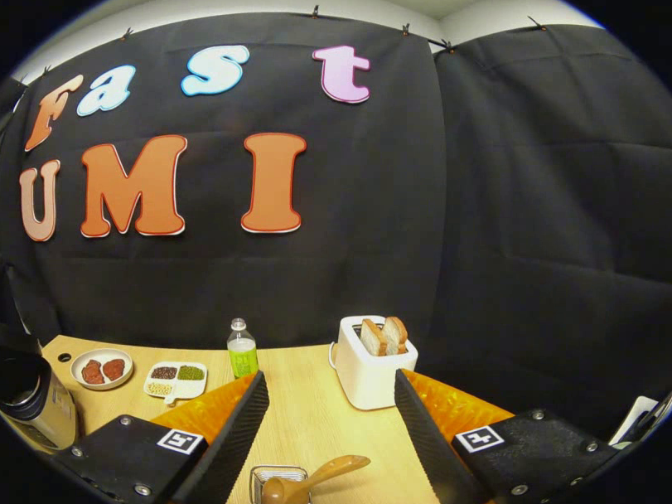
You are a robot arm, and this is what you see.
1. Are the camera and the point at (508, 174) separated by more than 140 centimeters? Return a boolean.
false
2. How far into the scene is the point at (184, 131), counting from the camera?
55.6 centimeters
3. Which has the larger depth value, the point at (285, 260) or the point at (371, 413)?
the point at (285, 260)
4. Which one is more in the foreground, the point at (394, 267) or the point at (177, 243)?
the point at (177, 243)
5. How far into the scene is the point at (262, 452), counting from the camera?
31.9 centimeters
